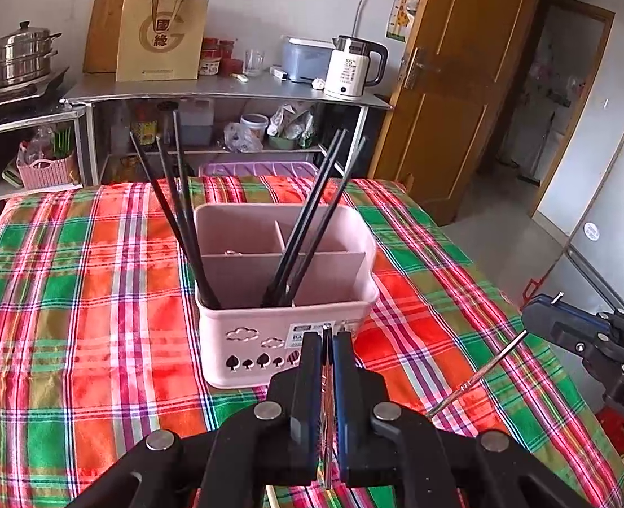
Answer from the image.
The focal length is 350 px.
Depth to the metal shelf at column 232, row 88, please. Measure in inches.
42.6 in.

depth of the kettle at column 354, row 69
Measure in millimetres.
1120 mm.

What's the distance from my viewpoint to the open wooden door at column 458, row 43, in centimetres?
120.0 cm.

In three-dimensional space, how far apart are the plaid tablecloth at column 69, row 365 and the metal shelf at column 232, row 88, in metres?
1.058 m.

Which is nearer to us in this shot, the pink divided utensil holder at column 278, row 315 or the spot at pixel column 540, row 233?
The pink divided utensil holder at column 278, row 315.

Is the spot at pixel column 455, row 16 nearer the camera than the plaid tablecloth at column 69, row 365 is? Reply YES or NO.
NO.

